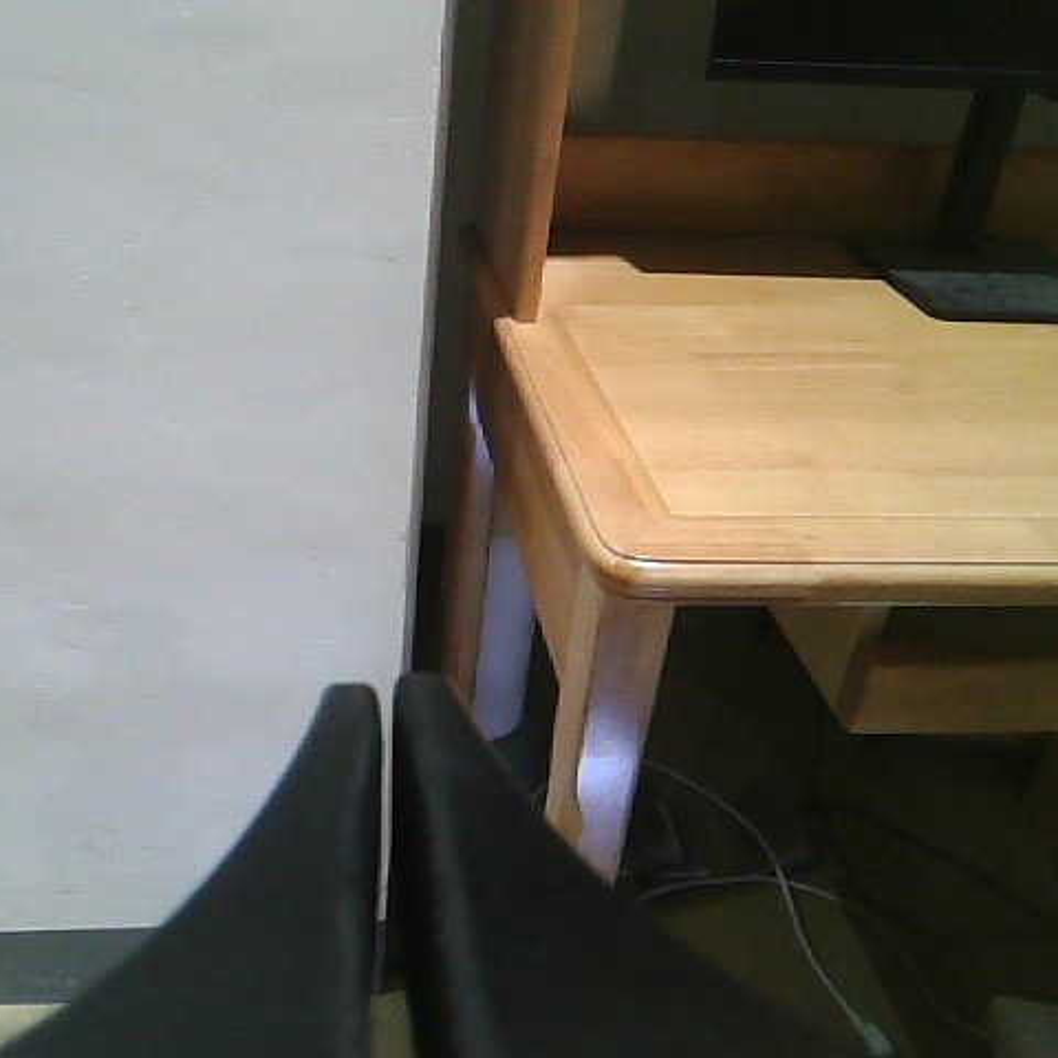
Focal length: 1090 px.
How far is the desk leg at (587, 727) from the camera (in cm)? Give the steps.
Real span ≈ 4.9 cm
Edge pixels: (555, 720), (641, 739)
Span in pixels = √((641 − 555)² + (739 − 720)²) = 88 px
Distance = focal length × real span / span in pixels = 1090 × 4.9 / 88 = 60.7 cm
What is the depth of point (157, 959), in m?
0.069
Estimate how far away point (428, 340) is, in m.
0.757
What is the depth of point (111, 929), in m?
1.013
